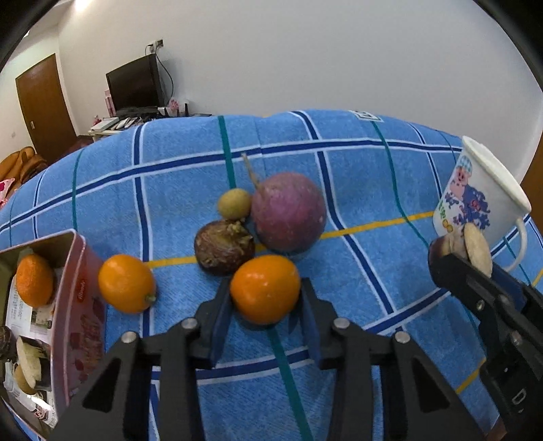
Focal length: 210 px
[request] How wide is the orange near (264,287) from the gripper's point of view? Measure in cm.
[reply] 3.6 centimeters
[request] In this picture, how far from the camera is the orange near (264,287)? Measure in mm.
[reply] 96 millimeters
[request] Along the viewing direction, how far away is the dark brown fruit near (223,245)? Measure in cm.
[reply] 12.4 centimeters
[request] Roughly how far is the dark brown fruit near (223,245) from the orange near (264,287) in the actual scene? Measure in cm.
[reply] 4.2 centimeters
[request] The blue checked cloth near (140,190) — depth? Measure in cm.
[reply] 14.5 centimeters
